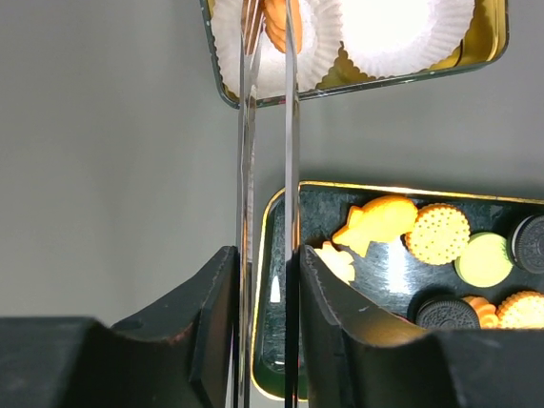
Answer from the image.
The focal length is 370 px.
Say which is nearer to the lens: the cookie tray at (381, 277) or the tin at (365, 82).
tin
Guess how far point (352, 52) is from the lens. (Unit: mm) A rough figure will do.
240
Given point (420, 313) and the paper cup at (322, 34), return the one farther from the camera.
point (420, 313)
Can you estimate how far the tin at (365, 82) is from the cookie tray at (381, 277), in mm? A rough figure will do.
156
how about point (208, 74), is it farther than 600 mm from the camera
no
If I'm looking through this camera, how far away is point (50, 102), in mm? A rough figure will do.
260
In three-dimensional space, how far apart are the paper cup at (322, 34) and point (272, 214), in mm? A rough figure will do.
128
